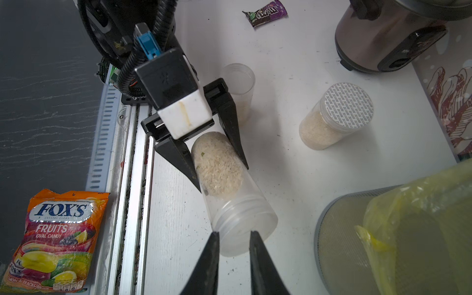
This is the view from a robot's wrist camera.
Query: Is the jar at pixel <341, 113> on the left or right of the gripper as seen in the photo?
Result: Right
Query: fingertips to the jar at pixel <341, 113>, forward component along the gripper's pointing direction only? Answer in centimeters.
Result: 20.9 centimeters
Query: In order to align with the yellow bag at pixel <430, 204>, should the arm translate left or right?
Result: Right
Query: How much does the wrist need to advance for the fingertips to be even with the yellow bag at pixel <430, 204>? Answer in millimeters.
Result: 52 millimeters
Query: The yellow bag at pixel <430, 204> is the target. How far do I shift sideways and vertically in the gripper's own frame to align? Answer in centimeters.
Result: Right: 17.9 centimeters, then down: 2.5 centimeters
